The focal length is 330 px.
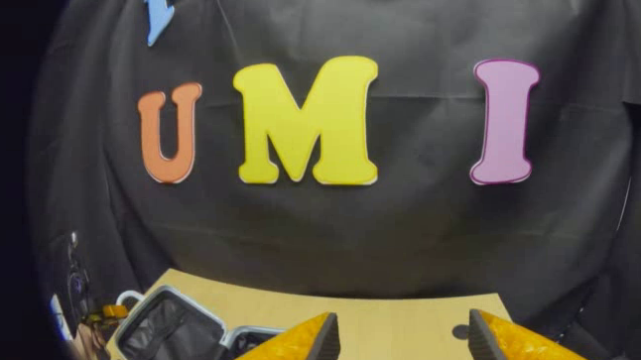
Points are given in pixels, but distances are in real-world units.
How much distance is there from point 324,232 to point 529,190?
514 millimetres

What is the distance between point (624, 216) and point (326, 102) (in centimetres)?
89.7

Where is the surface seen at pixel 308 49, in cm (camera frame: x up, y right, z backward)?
(33.8, -4.3, -69.5)

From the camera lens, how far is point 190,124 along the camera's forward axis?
82.5cm

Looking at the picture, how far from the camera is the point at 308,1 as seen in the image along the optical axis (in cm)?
66.7

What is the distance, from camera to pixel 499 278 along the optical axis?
0.727m

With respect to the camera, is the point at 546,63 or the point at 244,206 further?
the point at 244,206

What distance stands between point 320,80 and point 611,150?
2.490 ft

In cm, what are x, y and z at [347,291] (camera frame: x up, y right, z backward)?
(-33.9, 6.5, -83.6)

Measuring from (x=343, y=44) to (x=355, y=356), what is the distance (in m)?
0.788

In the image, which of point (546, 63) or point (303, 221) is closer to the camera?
point (546, 63)

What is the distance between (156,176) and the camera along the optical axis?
90.4cm

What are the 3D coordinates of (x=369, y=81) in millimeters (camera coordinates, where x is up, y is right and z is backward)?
(245, 98, -677)

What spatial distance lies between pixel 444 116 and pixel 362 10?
1.095ft

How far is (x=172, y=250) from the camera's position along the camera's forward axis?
0.973 meters

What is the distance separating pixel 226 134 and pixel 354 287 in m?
0.560

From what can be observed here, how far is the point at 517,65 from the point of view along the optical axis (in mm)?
579

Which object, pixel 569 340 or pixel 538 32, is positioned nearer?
pixel 538 32

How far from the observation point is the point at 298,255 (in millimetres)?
837

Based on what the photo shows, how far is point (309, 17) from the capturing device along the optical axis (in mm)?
676

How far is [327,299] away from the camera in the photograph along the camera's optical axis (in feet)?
2.793
